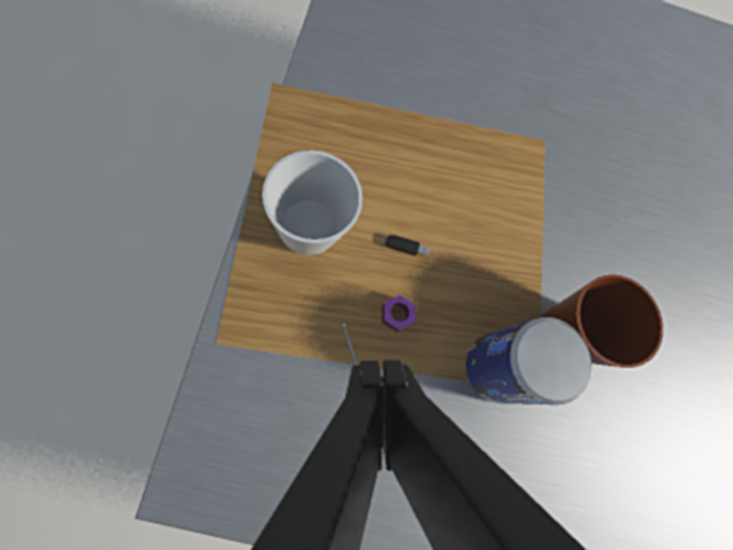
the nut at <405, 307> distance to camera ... 49.4 cm
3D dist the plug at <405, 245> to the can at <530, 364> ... 18.4 cm
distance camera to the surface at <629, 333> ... 48.0 cm
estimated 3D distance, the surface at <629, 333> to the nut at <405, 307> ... 22.7 cm
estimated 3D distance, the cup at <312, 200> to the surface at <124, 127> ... 103.6 cm
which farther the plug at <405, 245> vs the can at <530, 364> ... the plug
